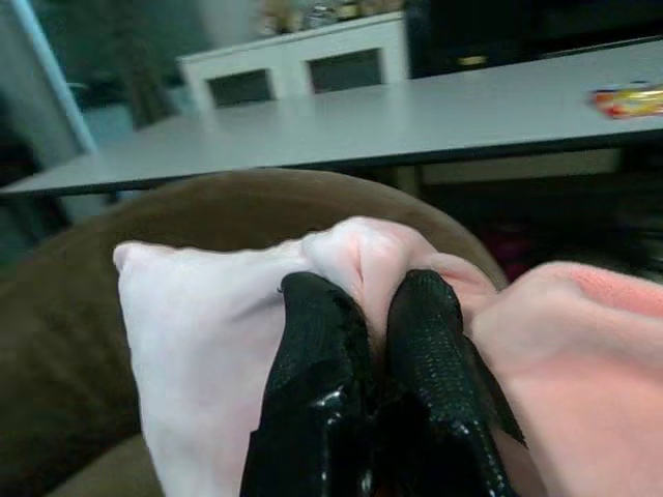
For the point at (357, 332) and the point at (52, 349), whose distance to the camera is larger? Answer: point at (52, 349)
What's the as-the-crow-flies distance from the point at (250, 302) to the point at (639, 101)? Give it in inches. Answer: 29.4
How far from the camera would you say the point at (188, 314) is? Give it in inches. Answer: 5.1
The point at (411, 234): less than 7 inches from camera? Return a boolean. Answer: True
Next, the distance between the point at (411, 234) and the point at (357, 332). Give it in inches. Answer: 1.3
